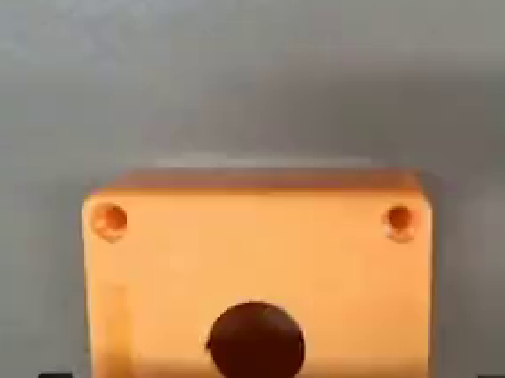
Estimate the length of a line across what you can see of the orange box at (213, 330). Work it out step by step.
Physical span ≈ 7.6 cm
Endpoints: (90, 330), (428, 330)
Apparent span = 428 − 90 = 338 px
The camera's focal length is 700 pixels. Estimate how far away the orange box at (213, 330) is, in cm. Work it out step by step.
Distance = focal length × physical span ÷ apparent span = 700 × 7.6 ÷ 338 = 15.7 cm
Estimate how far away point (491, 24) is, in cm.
17.5
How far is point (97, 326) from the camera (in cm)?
15.6
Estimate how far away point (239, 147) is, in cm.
18.2
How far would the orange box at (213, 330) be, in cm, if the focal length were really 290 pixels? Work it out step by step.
Distance = focal length × physical span ÷ apparent span = 290 × 7.6 ÷ 338 = 6.5 cm
